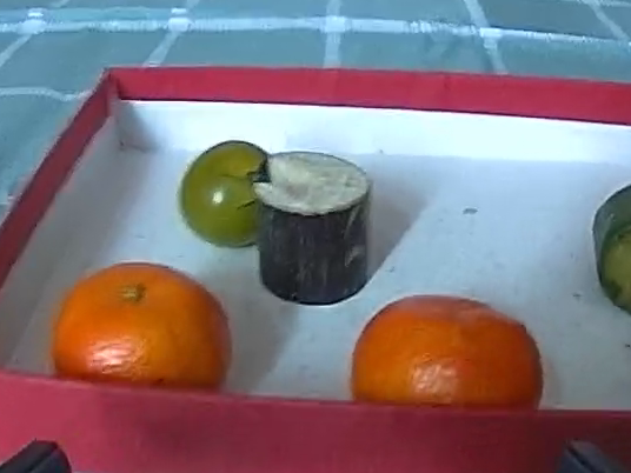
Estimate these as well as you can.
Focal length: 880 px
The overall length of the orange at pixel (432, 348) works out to 0.042m.
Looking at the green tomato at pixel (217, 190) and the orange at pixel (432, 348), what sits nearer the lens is the orange.
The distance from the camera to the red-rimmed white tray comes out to 0.330m.
